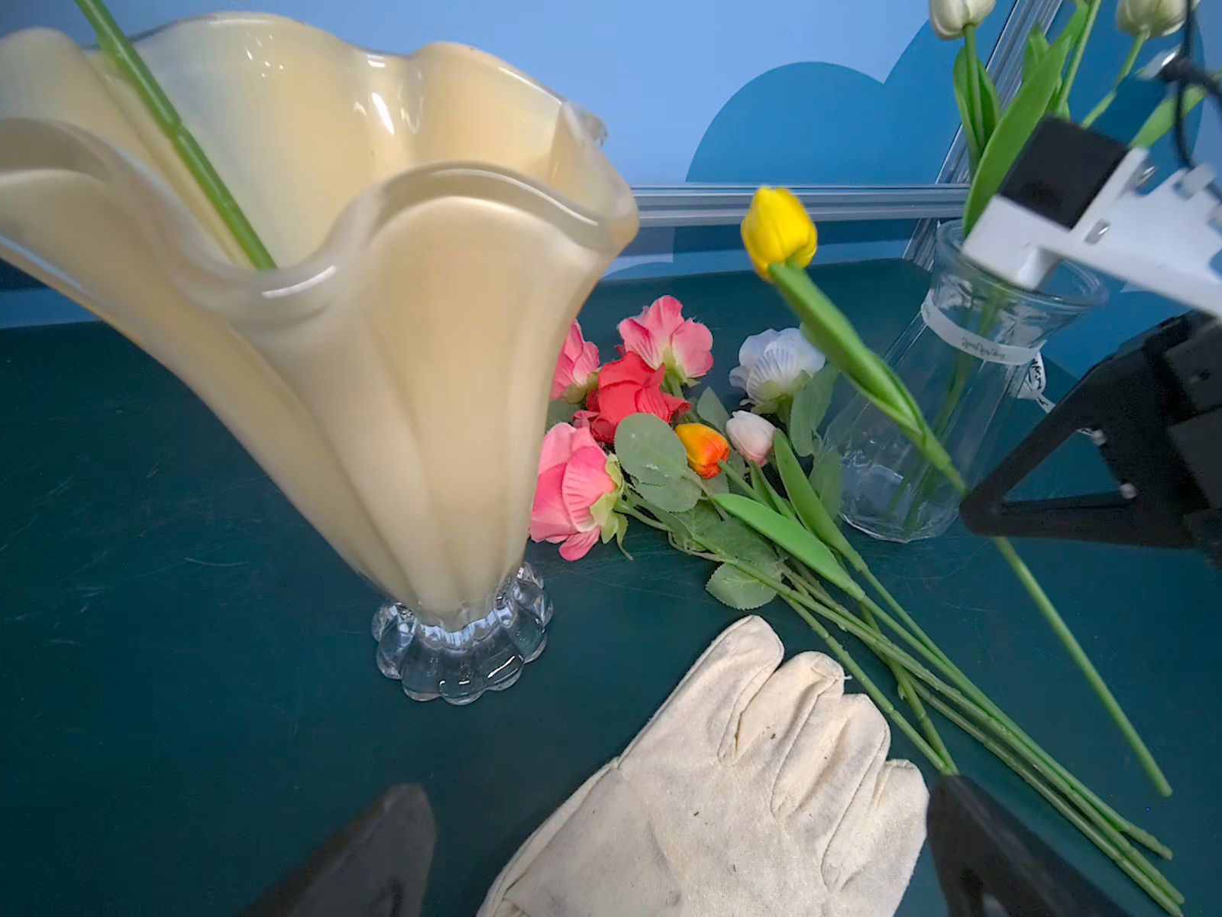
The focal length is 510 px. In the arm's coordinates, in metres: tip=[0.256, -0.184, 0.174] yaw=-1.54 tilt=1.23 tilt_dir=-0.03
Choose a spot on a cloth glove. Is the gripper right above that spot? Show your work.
Cloth glove: pixel (754, 810)
Where the gripper would land: (616, 903)
Gap right in the picture ≈ 0.062 m
Gap up in the picture ≈ 0.035 m
Picture right, in the arm's axes = (cos(yaw), sin(yaw)) = (cos(-1.54), sin(-1.54)) = (0.031, -1.000)
Picture up, in the arm's axes = (-sin(yaw), cos(yaw)) = (1.000, 0.031)
Move = gap right × picture right + gap up × picture up = 0.062 × (0.031, -1.000) + 0.035 × (1.000, 0.031) = (0.037, -0.061) m
Target = tip + move = (0.256, -0.184) + (0.037, -0.061) = (0.293, -0.245) m
Length of the move = √(0.037² + (-0.061)²) = 0.071 m
Lined up (within 0.02 m)? 0.071 ≥ 0.02, so no
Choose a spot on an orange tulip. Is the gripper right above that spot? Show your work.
Orange tulip: pixel (708, 450)
Where the gripper would land: (616, 903)
Gap right in the picture ≈ 0.041 m
Gap up in the picture ≈ 0.227 m
Picture right, in the arm's axes = (cos(yaw), sin(yaw)) = (cos(-1.54), sin(-1.54)) = (0.031, -1.000)
Picture up, in the arm's axes = (-sin(yaw), cos(yaw)) = (1.000, 0.031)
Move = gap right × picture right + gap up × picture up = 0.041 × (0.031, -1.000) + 0.227 × (1.000, 0.031) = (0.228, -0.034) m
Target = tip + move = (0.256, -0.184) + (0.228, -0.034) = (0.484, -0.218) m
Length of the move = √(0.228² + (-0.034)²) = 0.231 m
Lined up (within 0.02 m)? 0.231 ≥ 0.02, so no
